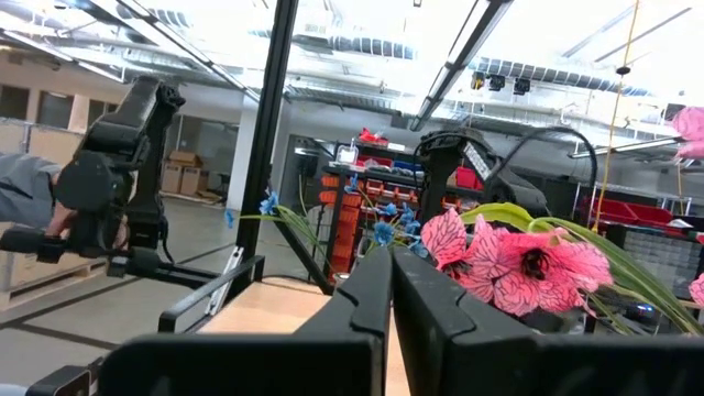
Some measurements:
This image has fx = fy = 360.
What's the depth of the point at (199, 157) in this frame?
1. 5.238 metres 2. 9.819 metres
1. 5.238 metres

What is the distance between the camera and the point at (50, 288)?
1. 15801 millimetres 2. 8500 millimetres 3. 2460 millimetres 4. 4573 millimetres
3. 2460 millimetres

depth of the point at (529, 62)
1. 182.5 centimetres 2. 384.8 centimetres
2. 384.8 centimetres

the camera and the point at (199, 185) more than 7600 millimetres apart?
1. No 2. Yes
1. No

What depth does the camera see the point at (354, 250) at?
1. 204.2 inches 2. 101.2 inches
2. 101.2 inches

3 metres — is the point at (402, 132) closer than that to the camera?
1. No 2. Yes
1. No

